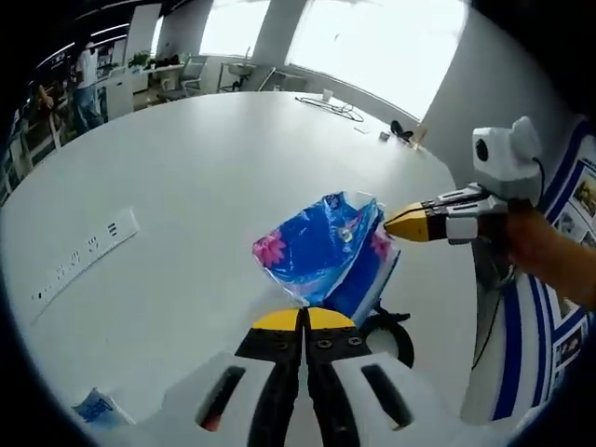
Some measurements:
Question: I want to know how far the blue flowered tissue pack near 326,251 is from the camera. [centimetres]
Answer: 15.3 centimetres from the camera.

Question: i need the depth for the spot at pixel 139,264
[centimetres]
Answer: The depth is 17.1 centimetres.

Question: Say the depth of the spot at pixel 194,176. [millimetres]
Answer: 302 millimetres or so.

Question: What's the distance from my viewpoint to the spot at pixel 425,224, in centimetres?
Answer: The spot at pixel 425,224 sits about 15.2 centimetres away.

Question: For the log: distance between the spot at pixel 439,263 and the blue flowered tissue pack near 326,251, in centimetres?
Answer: It's about 33.5 centimetres.

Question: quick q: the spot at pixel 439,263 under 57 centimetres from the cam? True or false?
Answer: true

